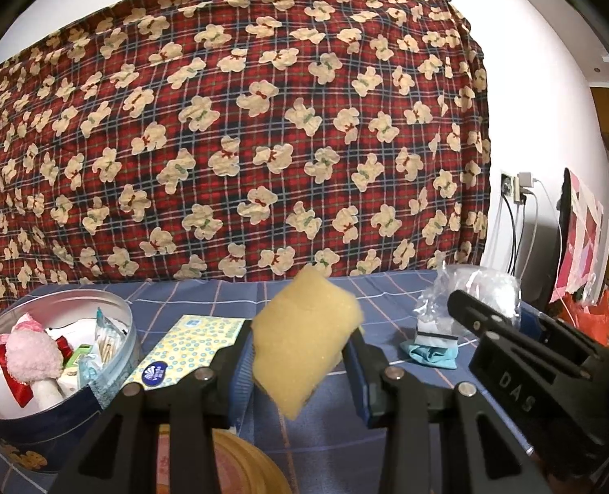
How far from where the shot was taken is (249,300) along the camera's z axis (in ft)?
1.354

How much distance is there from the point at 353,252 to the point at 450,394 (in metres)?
0.485

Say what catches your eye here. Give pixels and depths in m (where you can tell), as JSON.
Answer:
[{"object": "bear-print blanket", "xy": [265, 127], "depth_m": 0.424}, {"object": "yellow tin lid", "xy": [241, 473], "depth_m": 0.084}, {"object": "yellow sponge", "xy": [306, 339], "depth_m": 0.100}, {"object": "pink plush toy", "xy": [30, 354]}, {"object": "yellow-green tissue pack", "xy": [188, 346], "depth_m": 0.190}, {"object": "round tin", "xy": [41, 424]}]

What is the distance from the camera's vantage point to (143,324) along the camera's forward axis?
30.5 cm

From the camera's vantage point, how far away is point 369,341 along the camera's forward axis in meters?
0.299

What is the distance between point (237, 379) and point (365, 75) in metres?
0.589

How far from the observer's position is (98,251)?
400mm

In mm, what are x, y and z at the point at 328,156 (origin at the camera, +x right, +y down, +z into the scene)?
(48, -179, 471)

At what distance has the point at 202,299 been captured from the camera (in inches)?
15.77

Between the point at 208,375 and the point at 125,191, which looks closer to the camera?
the point at 208,375

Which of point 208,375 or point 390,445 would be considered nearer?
point 390,445

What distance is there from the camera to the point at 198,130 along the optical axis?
39.0cm

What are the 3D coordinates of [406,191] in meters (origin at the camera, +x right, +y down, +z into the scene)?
(0.229, -0.128, 0.523)

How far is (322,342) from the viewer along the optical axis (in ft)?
0.323

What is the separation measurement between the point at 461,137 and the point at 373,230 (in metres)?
0.380

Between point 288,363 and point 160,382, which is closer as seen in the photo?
point 288,363

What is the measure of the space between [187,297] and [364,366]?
398 mm

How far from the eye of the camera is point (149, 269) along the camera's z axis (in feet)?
1.456
